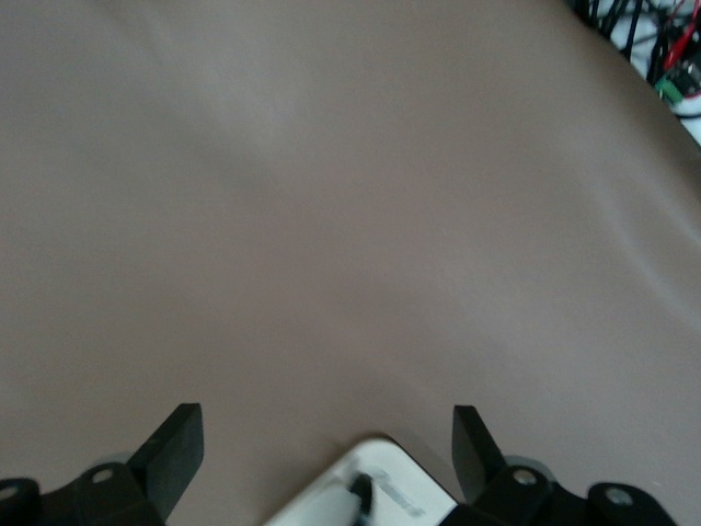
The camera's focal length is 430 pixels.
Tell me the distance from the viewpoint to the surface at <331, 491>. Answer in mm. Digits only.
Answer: 462
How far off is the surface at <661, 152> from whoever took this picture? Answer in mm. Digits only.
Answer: 429
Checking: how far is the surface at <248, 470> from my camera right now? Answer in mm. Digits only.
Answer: 467
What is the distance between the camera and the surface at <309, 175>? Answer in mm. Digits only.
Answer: 420
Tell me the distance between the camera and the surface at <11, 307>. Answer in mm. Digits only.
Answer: 429
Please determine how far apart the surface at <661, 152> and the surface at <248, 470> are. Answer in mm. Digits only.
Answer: 551
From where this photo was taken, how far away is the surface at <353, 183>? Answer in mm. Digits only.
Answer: 423
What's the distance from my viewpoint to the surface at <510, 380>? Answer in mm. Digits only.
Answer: 462
